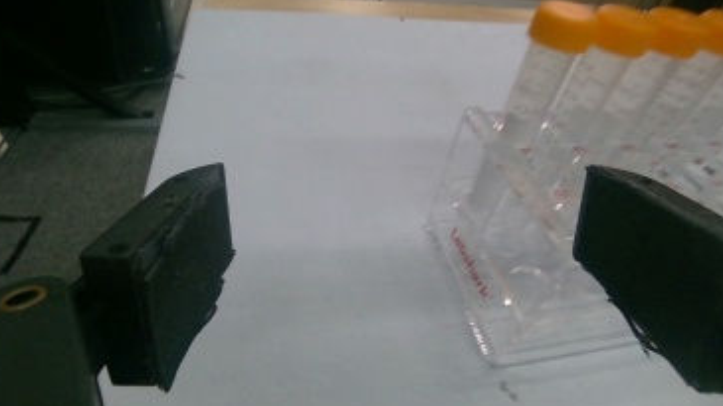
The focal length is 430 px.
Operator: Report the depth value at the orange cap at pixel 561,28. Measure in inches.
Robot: approximately 5.5 in
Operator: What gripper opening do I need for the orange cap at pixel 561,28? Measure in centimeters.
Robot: approximately 2.0 cm
